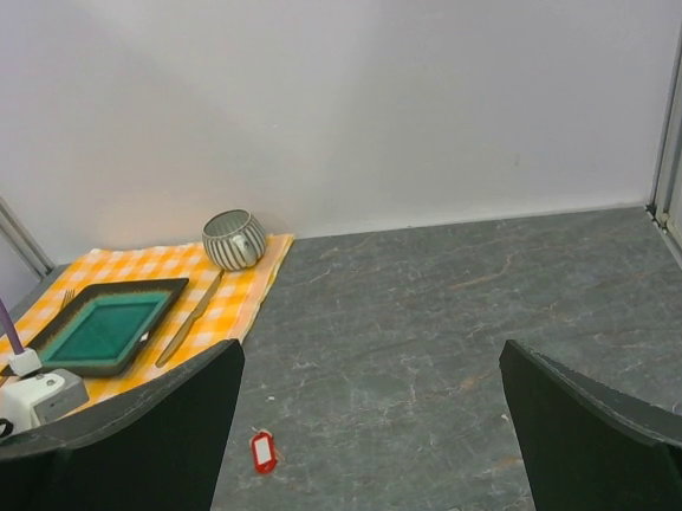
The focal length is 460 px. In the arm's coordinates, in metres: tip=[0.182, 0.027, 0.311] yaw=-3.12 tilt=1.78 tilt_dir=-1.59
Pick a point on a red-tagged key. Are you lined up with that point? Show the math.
Red-tagged key: pixel (261, 444)
Spot straight below the gripper: below the picture
Error right in the picture ≈ -0.186 m
Error up in the picture ≈ 0.184 m
Picture right, in the arm's axes = (cos(yaw), sin(yaw)) = (cos(-3.12), sin(-3.12)) = (-1.000, -0.022)
Picture up, in the arm's axes = (-sin(yaw), cos(yaw)) = (0.022, -1.000)
Move = error right × picture right + error up × picture up = -0.186 × (-1.000, -0.022) + 0.184 × (0.022, -1.000) = (0.190, -0.180) m
Target = tip + move = (0.182, 0.027) + (0.190, -0.180) = (0.372, -0.153) m
Length of the move = √(0.190² + (-0.180)²) = 0.262 m
Lined up (within 0.02 m)? 0.262 ≥ 0.02, so no
